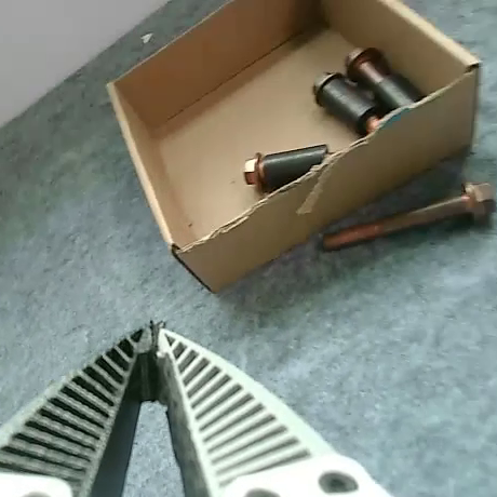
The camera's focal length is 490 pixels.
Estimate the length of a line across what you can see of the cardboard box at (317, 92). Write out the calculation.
Real span ≈ 15.1 cm
Edges: (146, 192), (431, 26)
Apparent span = √((431 − 146)² + (192 − 26)²) = 330 px
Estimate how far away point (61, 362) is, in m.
0.295
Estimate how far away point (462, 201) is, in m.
0.213
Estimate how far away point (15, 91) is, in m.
0.451
